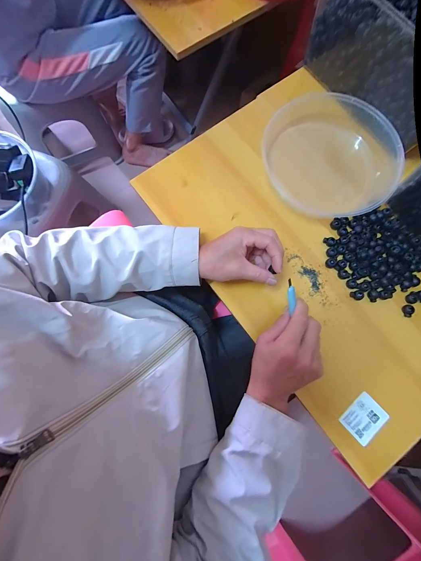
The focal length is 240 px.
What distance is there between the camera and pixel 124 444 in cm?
25.0

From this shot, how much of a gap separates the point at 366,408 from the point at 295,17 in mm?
943

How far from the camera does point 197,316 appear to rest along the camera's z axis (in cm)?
42.2

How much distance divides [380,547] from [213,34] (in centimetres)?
139.7

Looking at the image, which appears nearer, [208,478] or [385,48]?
[208,478]

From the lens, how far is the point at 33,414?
0.19 metres

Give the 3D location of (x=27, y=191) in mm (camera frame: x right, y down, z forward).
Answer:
(-418, -203, 548)

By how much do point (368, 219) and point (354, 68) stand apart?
26.0 centimetres

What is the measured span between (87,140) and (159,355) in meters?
1.17

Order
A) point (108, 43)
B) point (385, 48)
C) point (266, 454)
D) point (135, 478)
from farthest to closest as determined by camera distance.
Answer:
point (108, 43), point (385, 48), point (266, 454), point (135, 478)

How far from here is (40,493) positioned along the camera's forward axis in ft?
0.54

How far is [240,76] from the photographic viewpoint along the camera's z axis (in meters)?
0.80

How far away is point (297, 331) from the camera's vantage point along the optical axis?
1.006 feet

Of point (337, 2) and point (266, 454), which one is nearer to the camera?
point (266, 454)

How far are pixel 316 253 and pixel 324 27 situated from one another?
393 mm

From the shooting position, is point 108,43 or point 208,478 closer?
point 208,478

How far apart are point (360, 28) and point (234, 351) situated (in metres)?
0.56

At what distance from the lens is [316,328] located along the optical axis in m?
0.32

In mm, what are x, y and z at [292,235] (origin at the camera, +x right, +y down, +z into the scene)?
(140, -78, 419)

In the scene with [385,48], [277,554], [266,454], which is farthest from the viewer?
[277,554]

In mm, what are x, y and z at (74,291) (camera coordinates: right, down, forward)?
(-192, 15, 341)

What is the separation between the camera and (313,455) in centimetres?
80.0

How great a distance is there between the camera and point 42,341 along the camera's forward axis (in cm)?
25.2
